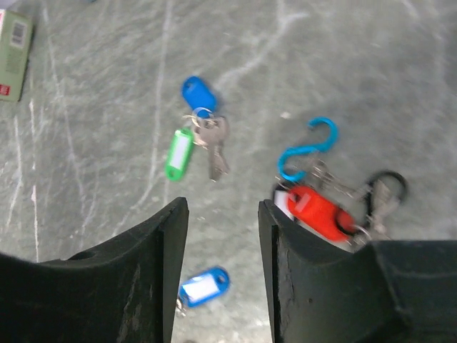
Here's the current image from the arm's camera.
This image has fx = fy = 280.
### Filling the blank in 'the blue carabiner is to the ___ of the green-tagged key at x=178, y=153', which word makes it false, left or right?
left

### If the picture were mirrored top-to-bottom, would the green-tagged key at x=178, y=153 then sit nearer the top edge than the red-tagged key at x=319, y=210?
no

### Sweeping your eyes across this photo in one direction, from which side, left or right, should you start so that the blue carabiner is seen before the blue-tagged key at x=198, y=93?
right

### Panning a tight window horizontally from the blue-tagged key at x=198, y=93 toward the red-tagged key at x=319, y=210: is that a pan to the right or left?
right

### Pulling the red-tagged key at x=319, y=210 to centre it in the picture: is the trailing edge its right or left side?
right

